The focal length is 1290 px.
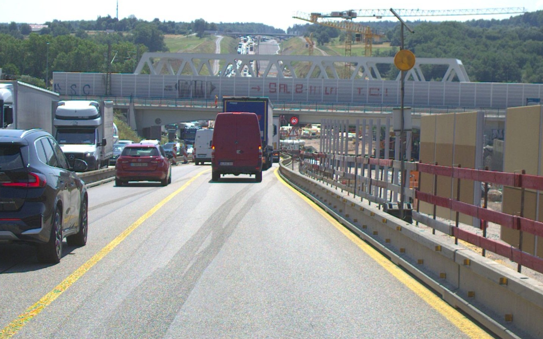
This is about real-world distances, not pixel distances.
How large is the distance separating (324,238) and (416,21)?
152 inches

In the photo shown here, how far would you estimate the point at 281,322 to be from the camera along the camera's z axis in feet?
35.4

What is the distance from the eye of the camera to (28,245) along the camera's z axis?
14130 millimetres

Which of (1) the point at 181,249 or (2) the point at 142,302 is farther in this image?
(1) the point at 181,249

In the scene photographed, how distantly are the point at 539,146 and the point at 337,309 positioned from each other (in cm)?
2761

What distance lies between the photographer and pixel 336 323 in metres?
10.8

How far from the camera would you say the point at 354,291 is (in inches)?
512

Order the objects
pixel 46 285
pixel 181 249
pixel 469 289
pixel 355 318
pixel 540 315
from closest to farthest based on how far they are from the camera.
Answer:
pixel 540 315
pixel 355 318
pixel 469 289
pixel 46 285
pixel 181 249

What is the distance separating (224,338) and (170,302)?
225 cm

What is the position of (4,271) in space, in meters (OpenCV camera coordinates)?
(-3.05, 1.15, 14.70)

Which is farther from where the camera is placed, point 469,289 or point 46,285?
point 46,285

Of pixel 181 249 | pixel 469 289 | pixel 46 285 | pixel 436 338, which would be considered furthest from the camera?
pixel 181 249

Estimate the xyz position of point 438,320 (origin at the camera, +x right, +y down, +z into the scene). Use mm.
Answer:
(1430, 1283, 11065)

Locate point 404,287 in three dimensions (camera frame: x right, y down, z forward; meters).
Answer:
(1.38, 1.22, 13.50)

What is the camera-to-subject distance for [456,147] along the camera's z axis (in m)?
53.9

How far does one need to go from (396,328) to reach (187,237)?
974 centimetres

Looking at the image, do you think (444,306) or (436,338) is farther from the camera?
(444,306)

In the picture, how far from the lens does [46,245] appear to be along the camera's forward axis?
14.2m

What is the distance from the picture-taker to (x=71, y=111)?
56420 mm

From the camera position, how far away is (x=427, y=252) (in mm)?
14809

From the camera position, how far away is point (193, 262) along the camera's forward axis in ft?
52.4

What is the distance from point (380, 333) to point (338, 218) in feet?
49.7

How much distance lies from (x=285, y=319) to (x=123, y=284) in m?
2.99
